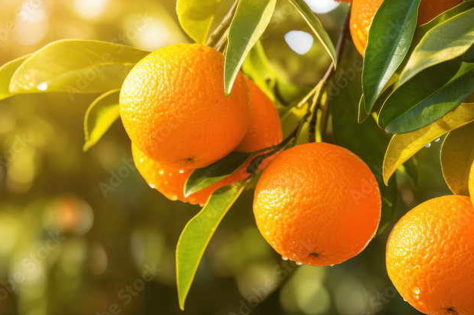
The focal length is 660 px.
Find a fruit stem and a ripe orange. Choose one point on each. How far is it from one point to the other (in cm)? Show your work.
Fruit stem: at (327, 77), depth ≈ 43.9 cm
Ripe orange: at (250, 143), depth ≈ 42.0 cm
Difference across the image ≈ 6.6 cm
Depth difference = 43.9 - 42.0 = 1.9 cm
Total distance = √(difference across the image² + depth difference²) = √(6.6² + 1.9²) = 6.9 cm
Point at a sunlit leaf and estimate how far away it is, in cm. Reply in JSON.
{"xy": [393, 32], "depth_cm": 33.9}
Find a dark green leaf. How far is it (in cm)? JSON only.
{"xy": [361, 136], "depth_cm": 47.1}
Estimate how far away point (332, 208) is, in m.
0.37
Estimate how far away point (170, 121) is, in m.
0.37
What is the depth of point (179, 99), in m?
0.37
